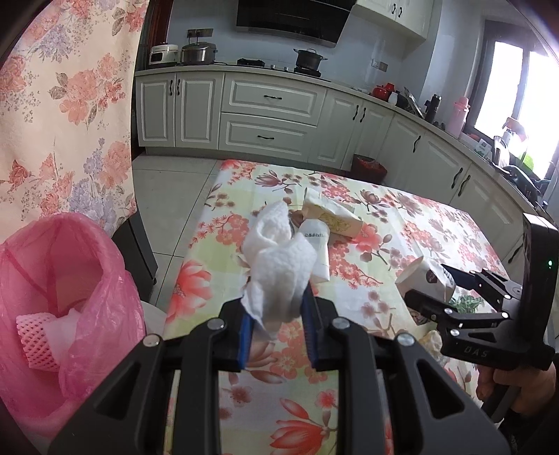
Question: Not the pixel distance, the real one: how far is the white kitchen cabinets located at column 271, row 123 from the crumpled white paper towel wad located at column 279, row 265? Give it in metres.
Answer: Best guess: 1.60 metres.

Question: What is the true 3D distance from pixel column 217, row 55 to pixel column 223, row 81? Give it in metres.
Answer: Roughly 0.61 metres.

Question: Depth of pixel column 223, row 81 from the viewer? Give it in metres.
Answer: 1.24 metres, roughly.

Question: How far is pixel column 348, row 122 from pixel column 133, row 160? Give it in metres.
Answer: Close to 1.84 metres.

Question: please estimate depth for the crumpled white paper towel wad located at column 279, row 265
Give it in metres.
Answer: 0.11 metres from the camera.

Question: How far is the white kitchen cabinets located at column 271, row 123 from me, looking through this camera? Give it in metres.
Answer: Looks like 1.48 metres.

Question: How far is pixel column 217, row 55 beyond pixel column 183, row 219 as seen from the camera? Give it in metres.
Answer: Just about 0.29 metres.

